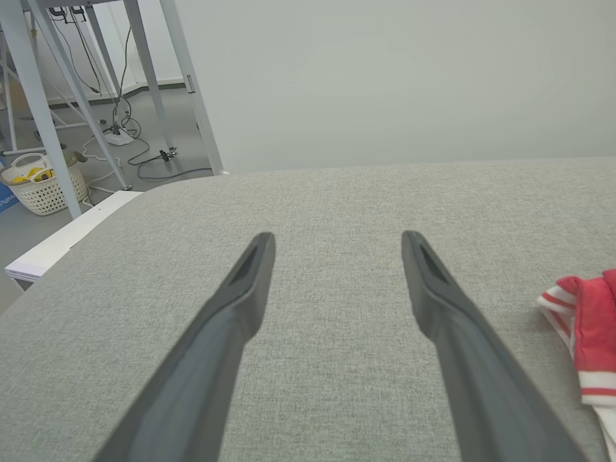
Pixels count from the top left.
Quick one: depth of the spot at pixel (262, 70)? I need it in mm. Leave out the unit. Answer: 607
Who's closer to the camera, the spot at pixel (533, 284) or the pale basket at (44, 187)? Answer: spot at pixel (533, 284)
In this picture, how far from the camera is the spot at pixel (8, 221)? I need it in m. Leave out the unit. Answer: 1.342
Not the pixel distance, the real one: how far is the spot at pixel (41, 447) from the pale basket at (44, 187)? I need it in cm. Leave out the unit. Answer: 135.3
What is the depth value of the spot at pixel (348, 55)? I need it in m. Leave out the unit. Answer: 0.559
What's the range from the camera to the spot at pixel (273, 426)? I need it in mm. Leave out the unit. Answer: 186
